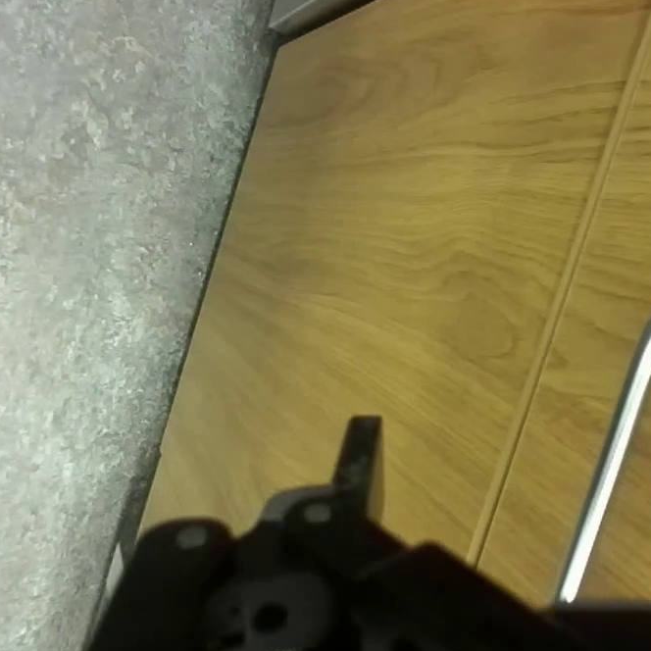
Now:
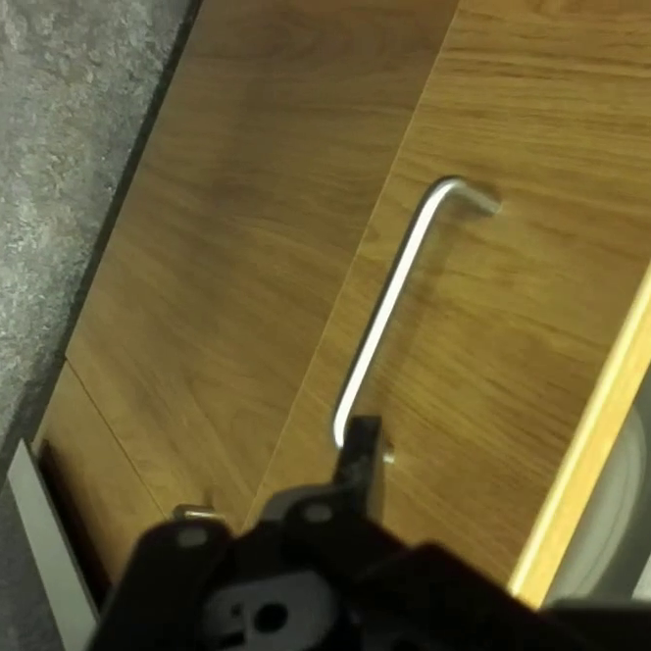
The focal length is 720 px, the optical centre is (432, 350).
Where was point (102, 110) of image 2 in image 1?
[186, 195]
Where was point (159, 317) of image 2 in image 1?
[234, 409]
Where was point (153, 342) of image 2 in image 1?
[228, 438]
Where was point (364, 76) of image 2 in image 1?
[420, 117]
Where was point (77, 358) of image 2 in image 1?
[169, 454]
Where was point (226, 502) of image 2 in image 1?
hidden
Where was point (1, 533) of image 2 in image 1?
hidden
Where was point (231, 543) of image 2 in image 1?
on the gripper
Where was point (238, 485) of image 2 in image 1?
hidden
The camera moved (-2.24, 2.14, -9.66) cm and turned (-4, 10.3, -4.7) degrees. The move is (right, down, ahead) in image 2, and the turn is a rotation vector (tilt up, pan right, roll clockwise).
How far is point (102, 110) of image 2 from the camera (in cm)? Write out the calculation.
Same point in image 1: (186, 195)
Lens distortion: small
With the camera's turn undone = (186, 195) rotated by (4, -10.3, 4.7) degrees = (41, 99)
Parallax in x = 41 − 102 = -61 px
Pixels from centre = 41 − 432 = -391 px
Depth = (focal length × move right − pixels from centre × move ahead) ÷ parallax = (720 × (-2.24) − (-391) × (-9.66)) ÷ (-61) = (-1612.8 − 3777.06) ÷ (-61) = -5389.86 ÷ (-61) = 88.4 cm
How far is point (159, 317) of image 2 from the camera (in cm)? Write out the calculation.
Same point in image 1: (234, 409)
Lens distortion: small
With the camera's turn undone = (234, 409) rotated by (4, -10.3, 4.7) degrees = (84, 338)
Parallax in x = 84 − 159 = -75 px
Pixels from centre = 84 − 432 = -348 px
Depth = (focal length × move right − pixels from centre × move ahead) ÷ parallax = (720 × (-2.24) − (-348) × (-9.66)) ÷ (-75) = (-1612.8 − 3361.68) ÷ (-75) = -4974.48 ÷ (-75) = 66.3 cm
